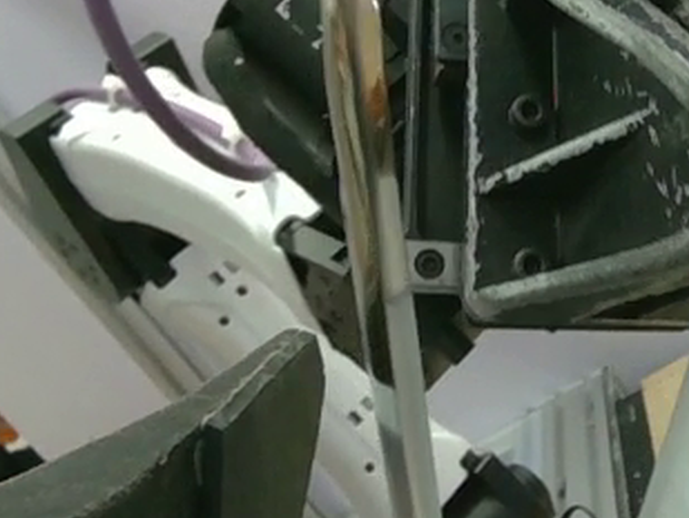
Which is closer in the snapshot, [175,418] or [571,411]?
[175,418]

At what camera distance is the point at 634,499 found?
2.235 feet

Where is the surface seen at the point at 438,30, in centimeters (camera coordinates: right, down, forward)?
(1.8, -4.5, 18.8)

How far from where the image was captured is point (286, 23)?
27.2 cm

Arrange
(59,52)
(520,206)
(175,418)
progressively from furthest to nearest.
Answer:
(59,52)
(520,206)
(175,418)

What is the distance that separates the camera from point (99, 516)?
0.079 meters

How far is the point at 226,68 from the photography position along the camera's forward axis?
287 mm

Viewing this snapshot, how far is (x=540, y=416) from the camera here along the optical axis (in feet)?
2.785

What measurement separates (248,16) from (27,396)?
2.837 ft

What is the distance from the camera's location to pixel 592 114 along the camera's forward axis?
0.506 feet

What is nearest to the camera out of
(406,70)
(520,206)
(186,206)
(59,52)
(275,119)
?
(520,206)

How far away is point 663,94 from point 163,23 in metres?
0.676

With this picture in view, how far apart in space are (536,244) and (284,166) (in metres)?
0.147

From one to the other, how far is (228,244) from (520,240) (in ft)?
0.863

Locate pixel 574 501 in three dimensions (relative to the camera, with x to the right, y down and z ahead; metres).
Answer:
(0.171, 0.179, 0.717)

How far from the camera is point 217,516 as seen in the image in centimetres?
10.4

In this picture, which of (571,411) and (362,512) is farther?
(571,411)

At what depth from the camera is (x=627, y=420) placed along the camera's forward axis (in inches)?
30.16

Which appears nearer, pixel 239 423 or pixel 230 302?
pixel 239 423

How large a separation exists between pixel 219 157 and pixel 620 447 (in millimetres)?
464

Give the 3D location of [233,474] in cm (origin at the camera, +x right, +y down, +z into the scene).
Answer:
(-1.1, 2.2, 10.8)

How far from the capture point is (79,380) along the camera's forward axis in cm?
103.9

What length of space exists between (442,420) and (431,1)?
72.5 cm
